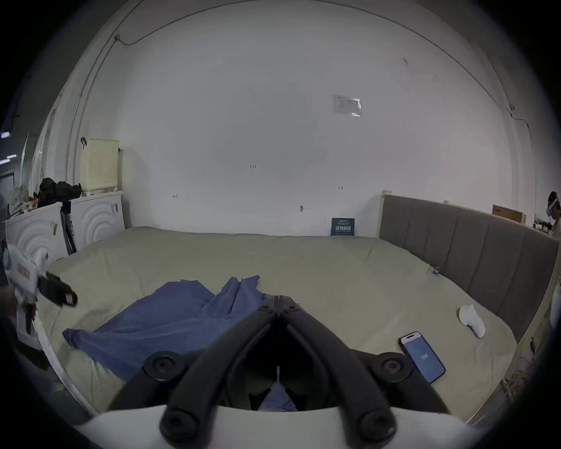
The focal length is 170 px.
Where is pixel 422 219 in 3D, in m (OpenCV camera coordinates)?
(0.691, -0.025, 0.614)

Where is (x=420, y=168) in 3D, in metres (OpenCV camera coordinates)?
(1.185, -0.475, 1.029)

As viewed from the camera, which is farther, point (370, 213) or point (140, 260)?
point (370, 213)

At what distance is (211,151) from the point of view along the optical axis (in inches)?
41.89

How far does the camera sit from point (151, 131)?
3.316ft

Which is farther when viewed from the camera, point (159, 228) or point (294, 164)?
point (159, 228)

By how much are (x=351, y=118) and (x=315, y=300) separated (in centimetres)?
120.2

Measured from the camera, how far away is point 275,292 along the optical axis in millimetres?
491

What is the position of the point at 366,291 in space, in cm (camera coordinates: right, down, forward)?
(28.0, 21.7, 46.9)

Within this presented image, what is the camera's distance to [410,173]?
1.045m

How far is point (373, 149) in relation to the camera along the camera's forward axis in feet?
3.363

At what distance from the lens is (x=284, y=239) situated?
102.8 cm

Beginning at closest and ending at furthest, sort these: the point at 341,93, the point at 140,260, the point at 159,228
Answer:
the point at 140,260, the point at 341,93, the point at 159,228

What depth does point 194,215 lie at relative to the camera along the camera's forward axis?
117.3 centimetres

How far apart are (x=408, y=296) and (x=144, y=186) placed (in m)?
1.865

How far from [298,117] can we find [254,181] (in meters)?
0.551

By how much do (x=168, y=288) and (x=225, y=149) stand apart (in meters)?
0.971

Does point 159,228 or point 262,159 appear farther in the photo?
point 159,228

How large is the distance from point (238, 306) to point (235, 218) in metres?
0.845

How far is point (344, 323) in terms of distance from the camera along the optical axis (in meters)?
0.352

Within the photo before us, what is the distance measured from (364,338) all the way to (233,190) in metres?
1.106

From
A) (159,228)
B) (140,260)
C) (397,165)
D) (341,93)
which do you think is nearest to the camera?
(140,260)

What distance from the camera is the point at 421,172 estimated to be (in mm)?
1035
